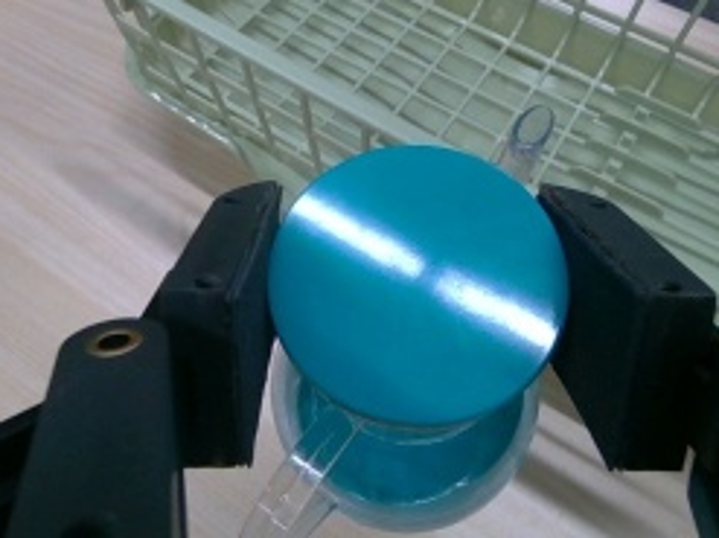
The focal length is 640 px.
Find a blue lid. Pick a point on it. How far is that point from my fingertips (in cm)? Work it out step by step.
Where the fingertips would meet: pixel (398, 225), depth ≈ 11.2 cm
Blue lid: pixel (414, 271), depth ≈ 7.9 cm
Forward = object depth - fingertip depth = 7.9 - 11.2 = -3.3 cm
Right of the fingertips ≈ -0.1 cm
Down from the fingertips ≈ 0.4 cm
Straight-line distance = √(forward² + right² + down²) = √((-3.3)² + (-0.1)² + 0.4²) = 3.3 cm
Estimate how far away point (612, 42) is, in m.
0.387
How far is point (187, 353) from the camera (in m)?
0.070
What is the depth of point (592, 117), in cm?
37.7
